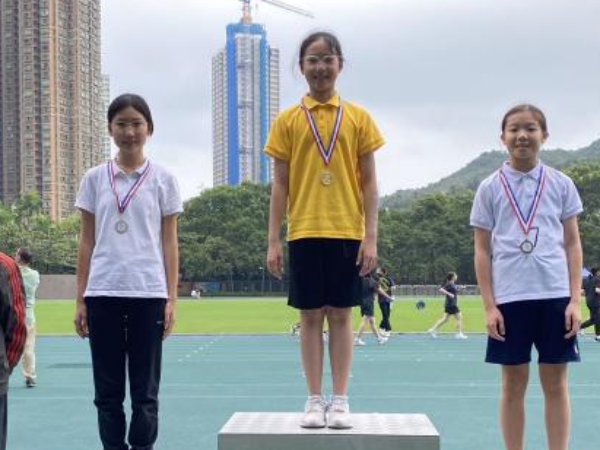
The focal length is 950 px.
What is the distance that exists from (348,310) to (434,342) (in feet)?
59.6

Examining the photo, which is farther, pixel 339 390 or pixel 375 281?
pixel 375 281

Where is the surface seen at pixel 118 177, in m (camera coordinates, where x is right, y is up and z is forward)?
(-0.87, 0.23, 4.55)

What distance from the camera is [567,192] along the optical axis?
4569 mm

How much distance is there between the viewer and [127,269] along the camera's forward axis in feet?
14.3

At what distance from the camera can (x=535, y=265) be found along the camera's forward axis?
439 centimetres

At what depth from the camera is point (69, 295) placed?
76.1m

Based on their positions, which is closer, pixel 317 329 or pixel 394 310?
pixel 317 329

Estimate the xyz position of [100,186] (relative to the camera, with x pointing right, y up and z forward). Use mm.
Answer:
(-962, 185, 4548)

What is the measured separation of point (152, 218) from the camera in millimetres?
4480

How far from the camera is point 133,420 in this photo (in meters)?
4.46

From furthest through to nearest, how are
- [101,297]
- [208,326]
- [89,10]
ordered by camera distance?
[89,10] → [208,326] → [101,297]

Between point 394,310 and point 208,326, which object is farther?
point 394,310

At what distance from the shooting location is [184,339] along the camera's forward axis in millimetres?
24097

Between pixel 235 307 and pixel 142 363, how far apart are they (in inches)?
1702

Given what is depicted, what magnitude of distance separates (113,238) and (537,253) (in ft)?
6.48

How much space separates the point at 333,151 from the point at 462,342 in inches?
719

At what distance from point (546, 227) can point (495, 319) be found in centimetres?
49

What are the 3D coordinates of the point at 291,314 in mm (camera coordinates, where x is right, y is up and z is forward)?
(-333, -3408, 35735)

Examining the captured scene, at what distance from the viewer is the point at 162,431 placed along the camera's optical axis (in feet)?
29.2

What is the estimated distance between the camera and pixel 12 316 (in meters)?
4.24

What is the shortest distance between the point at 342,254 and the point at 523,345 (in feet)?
3.08

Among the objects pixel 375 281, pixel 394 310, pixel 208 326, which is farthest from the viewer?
pixel 394 310
